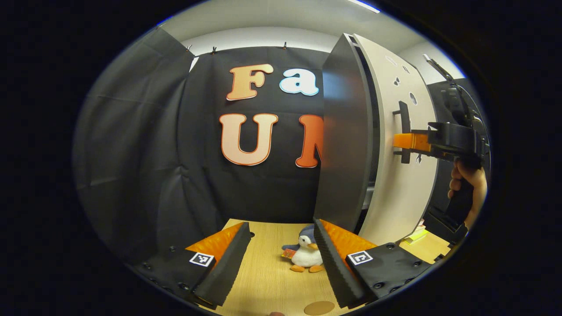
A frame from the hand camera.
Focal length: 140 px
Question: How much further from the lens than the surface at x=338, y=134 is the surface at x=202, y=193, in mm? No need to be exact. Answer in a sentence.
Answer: The extra depth of the surface at x=202, y=193 over the surface at x=338, y=134 is 288 mm.

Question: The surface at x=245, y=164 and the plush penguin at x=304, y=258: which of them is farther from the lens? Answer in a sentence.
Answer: Between the plush penguin at x=304, y=258 and the surface at x=245, y=164, the one that lies farther from the camera is the surface at x=245, y=164.

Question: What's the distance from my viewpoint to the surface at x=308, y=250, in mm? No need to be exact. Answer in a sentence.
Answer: The scene depth at the surface at x=308, y=250 is 367 mm.

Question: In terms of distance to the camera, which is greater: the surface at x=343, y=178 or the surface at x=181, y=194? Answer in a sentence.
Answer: Seen from the camera, of the surface at x=343, y=178 and the surface at x=181, y=194 the further one is the surface at x=181, y=194.

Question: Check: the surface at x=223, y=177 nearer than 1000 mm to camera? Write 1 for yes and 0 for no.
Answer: 1

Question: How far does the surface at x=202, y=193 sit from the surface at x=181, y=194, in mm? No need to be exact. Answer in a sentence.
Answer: A string stretched from the surface at x=181, y=194 to the surface at x=202, y=193 would measure 149 mm.

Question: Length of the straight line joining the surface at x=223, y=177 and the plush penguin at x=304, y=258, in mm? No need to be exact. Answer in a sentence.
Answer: The real-world distance between the surface at x=223, y=177 and the plush penguin at x=304, y=258 is approximately 630 mm.

